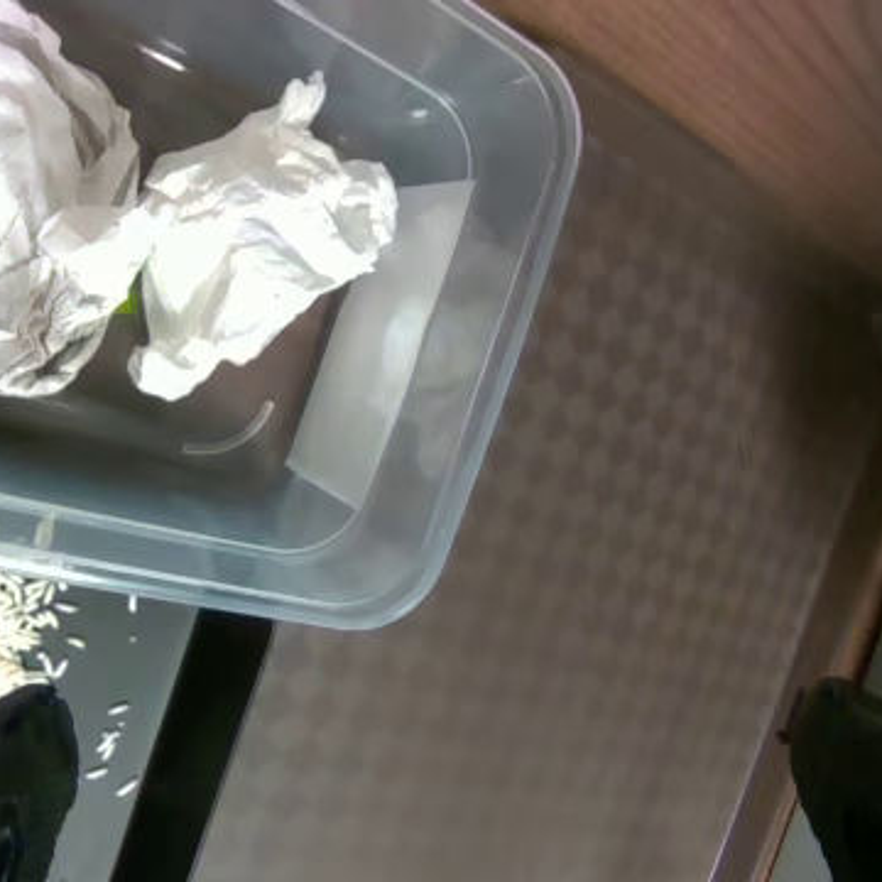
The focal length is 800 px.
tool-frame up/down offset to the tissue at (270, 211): up 39 mm
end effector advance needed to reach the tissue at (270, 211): 118 mm
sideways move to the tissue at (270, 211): left 36 mm
